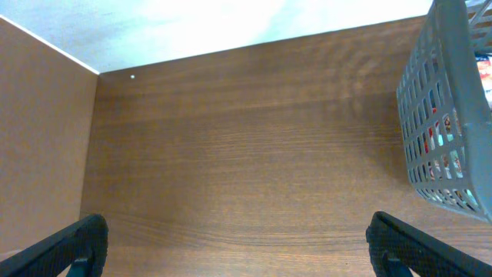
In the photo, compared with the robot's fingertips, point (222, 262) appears lower.
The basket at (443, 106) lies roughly 21.9 centimetres from the fingertips.
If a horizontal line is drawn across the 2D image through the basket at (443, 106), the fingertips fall below it.
